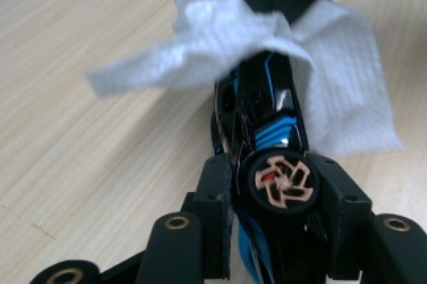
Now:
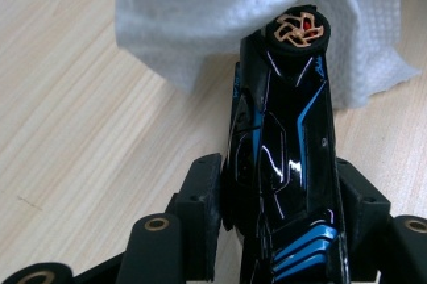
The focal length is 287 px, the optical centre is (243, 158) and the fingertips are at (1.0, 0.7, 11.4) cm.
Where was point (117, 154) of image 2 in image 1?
[137, 187]
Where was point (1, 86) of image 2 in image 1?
[29, 114]
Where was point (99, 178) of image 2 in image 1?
[117, 210]
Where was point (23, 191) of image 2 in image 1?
[38, 218]
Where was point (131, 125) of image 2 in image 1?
[152, 160]
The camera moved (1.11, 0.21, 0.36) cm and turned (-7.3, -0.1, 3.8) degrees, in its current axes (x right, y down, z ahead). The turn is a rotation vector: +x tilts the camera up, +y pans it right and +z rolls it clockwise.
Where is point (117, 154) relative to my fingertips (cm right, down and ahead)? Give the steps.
Match in image 1: (137, 187)
Lens distortion: small
With the camera's turn undone = (137, 187) rotated by (7.3, 0.1, -3.8) degrees = (139, 157)
Shift in x = 139 - 117 = 22 px
Pixels from centre = 139 - 243 = -104 px
Depth = (focal length * move right - pixels from centre * move ahead) / shift = (287 * 1.11 - (-104) * 0.36) / 22 = (318.57 - (-37.44)) / 22 = 356.01 / 22 = 16.2 cm
Right of the camera = (x - centre x) * depth / focal length = (117 - 243) * 16.2 / 287 = -7.1 cm
Down from the camera = (y - centre y) * depth / focal length = (154 - 158) * 16.2 / 287 = -0.2 cm
Offset = (right, down, depth) - fingertips = (-7.1, -0.2, 16.2) - (1.0, 0.7, 11.4) = (-8.1, -0.9, 4.8) cm
Would the fingertips close on that exact spot? no
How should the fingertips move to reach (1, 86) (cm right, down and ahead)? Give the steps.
Match in image 1: (29, 114)
Lens distortion: small
With the camera's turn undone = (29, 114) rotated by (7.3, 0.1, -3.8) degrees = (21, 91)
Shift in x = 21 - 1 = 20 px
Pixels from centre = 21 - 243 = -222 px
Depth = (focal length * move right - pixels from centre * move ahead) / shift = (287 * 1.11 - (-222) * 0.36) / 20 = (318.57 - (-79.92)) / 20 = 398.49 / 20 = 19.9 cm
Right of the camera ~ -17.0 cm
Down from the camera ~ -5.1 cm
Offset = (right, down, depth) - fingertips = (-17.0, -5.1, 19.9) - (1.0, 0.7, 11.4) = (-18.0, -5.8, 8.5) cm
Would the fingertips close on that exact spot? no
